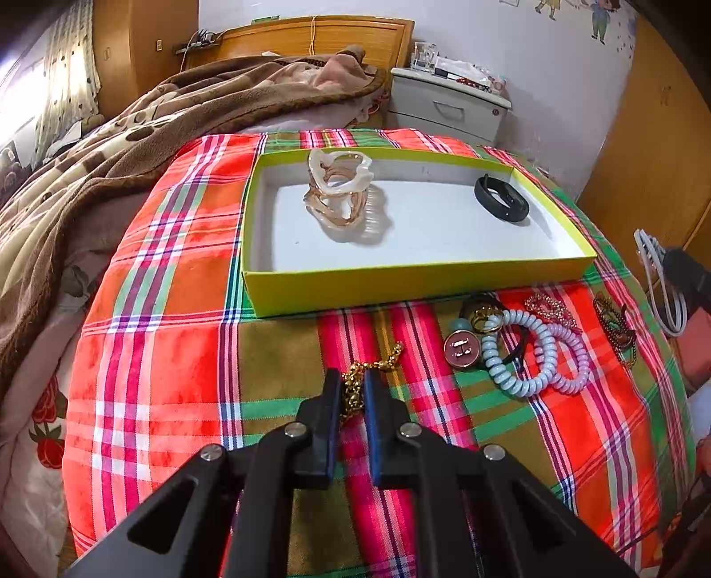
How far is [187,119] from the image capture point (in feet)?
1.073

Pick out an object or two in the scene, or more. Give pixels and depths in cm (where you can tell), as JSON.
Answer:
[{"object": "nightstand", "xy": [449, 106], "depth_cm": 66.8}, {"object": "blue spiral tie", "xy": [520, 355]}, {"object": "gold chain", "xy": [388, 361]}, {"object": "pink chain", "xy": [549, 308]}, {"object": "black band", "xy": [502, 202]}, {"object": "lilac spiral tie", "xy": [578, 354]}]

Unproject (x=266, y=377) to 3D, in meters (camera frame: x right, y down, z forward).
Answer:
(-0.041, 0.034, 0.123)

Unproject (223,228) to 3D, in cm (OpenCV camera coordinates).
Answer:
(-9.7, -5.8, 18.5)

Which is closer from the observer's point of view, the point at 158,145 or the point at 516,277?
the point at 516,277

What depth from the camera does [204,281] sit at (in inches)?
6.06

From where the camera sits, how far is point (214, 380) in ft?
0.385

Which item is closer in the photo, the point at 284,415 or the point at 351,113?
the point at 284,415

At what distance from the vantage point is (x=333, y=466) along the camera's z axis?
70 mm

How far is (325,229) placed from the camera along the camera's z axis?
0.188m

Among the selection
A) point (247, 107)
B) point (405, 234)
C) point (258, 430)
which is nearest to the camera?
point (258, 430)

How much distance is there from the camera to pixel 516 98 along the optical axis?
2.667ft

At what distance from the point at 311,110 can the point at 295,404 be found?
1.951 feet

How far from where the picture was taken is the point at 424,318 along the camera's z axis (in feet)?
0.496

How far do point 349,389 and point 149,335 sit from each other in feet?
0.385

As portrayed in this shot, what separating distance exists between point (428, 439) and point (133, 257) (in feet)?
0.738

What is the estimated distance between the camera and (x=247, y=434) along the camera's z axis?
0.106m
